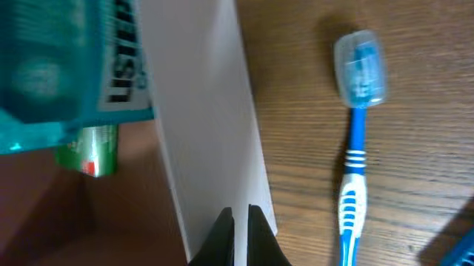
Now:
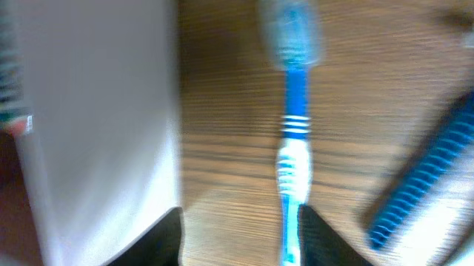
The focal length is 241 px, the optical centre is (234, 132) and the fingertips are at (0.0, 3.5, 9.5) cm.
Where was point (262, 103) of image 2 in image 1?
[322, 135]
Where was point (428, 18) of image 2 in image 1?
out of view
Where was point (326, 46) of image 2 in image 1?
[391, 85]
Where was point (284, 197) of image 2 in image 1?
[346, 233]
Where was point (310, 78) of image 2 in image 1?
[371, 114]
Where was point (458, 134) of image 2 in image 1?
out of view
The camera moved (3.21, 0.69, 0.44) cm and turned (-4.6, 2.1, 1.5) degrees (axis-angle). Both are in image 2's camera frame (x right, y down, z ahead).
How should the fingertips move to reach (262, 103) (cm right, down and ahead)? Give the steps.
Match in image 1: (322, 135)
Lens distortion: small
Without the rotation = (322, 135) rotated by (4.6, -2.1, -1.5) degrees = (312, 114)
Disparity in x = 312 - 262 = 50 px
Pixels from centre = 312 - 234 = 78 px
Depth = (focal length * move right - pixels from centre * move ahead) / disparity = (241 * 3.21 - 78 * 0.44) / 50 = (773.61 - 34.32) / 50 = 739.29 / 50 = 14.8 cm
Right of the camera = (x - centre x) * depth / focal length = (262 - 234) * 14.8 / 241 = 1.7 cm
Down from the camera = (y - centre y) * depth / focal length = (103 - 132) * 14.8 / 241 = -1.8 cm
Offset = (right, down, depth) - fingertips = (1.7, -1.8, 14.8) - (0.0, 3.5, 9.5) = (1.7, -5.3, 5.3) cm
Between the fingers? no
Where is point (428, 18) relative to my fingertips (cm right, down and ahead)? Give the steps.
Match in image 1: out of view, so can't triangulate
Estimated depth ~ 10.9 cm
Right of the camera = (x - centre x) * depth / focal length = (428 - 234) * 10.9 / 241 = 8.8 cm
Down from the camera = (y - centre y) * depth / focal length = (18 - 132) * 10.9 / 241 = -5.2 cm
Offset = (right, down, depth) - fingertips = (8.8, -5.2, 10.9) - (0.0, 3.5, 9.5) = (8.8, -8.7, 1.4) cm
Between the fingers? no
